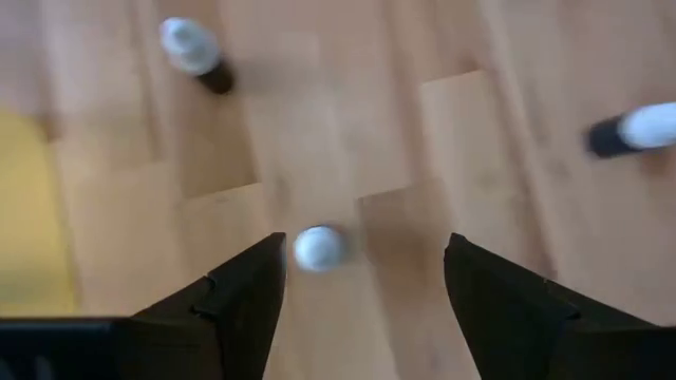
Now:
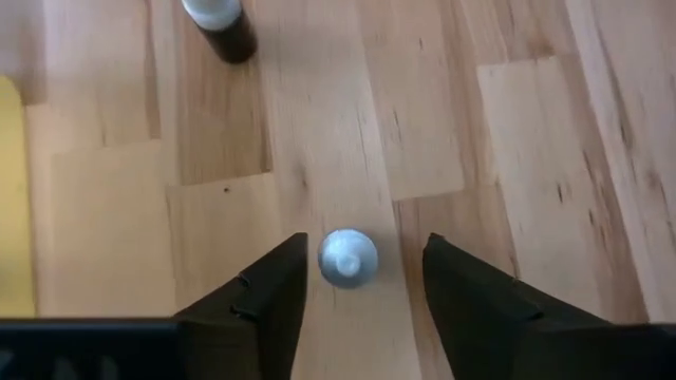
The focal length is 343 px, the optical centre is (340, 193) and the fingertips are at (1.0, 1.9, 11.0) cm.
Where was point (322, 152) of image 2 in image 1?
[296, 162]
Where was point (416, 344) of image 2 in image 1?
[381, 310]
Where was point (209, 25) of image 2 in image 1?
[196, 72]
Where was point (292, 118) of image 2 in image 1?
[270, 137]
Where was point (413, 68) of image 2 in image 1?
[365, 87]
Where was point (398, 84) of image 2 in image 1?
[354, 102]
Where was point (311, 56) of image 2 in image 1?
[282, 83]
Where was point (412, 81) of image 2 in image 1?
[365, 99]
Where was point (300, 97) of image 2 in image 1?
[276, 118]
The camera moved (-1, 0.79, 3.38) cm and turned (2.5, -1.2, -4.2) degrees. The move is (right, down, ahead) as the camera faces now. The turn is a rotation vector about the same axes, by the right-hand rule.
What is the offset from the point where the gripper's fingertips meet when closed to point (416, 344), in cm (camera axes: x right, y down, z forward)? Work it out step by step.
Same point in image 1: (381, 310)
Lens distortion: small
Without the rotation = (381, 310) rotated by (-2.5, 1.2, 4.2) degrees = (380, 330)
Parallax in x = 380 - 416 = -36 px
Pixels from centre = 380 - 340 = 40 px
Depth = (focal length * move right - pixels from centre * move ahead) / parallax = (343 * (-1) - 40 * 3.38) / (-36) = (-343 - 135.2) / (-36) = -478.2 / (-36) = 13.3 cm
Right of the camera = (x - centre x) * depth / focal length = (416 - 340) * 13.3 / 343 = 2.9 cm
Down from the camera = (y - centre y) * depth / focal length = (344 - 193) * 13.3 / 343 = 5.9 cm
From the fingertips = (right, down, depth) - fingertips = (2.9, 5.9, 13.3) - (1.0, 1.9, 11.0) = (1.9, 4.0, 2.3) cm
Between the fingers? no
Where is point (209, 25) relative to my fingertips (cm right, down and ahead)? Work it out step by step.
Same point in image 1: (196, 72)
Lens distortion: small
Without the rotation = (196, 72) rotated by (-2.5, 1.2, 4.2) degrees = (215, 80)
Parallax in y = 80 - 25 = 55 px
Pixels from centre = 80 - 193 = -113 px
Depth = (focal length * move down - pixels from centre * move ahead) / parallax = (343 * 0.79 - (-113) * 3.38) / 55 = (270.97 - (-381.94)) / 55 = 652.91 / 55 = 11.9 cm
Right of the camera = (x - centre x) * depth / focal length = (209 - 340) * 11.9 / 343 = -4.5 cm
Down from the camera = (y - centre y) * depth / focal length = (25 - 193) * 11.9 / 343 = -5.8 cm
From the fingertips = (right, down, depth) - fingertips = (-4.5, -5.8, 11.9) - (1.0, 1.9, 11.0) = (-5.5, -7.7, 0.9) cm
Between the fingers? no
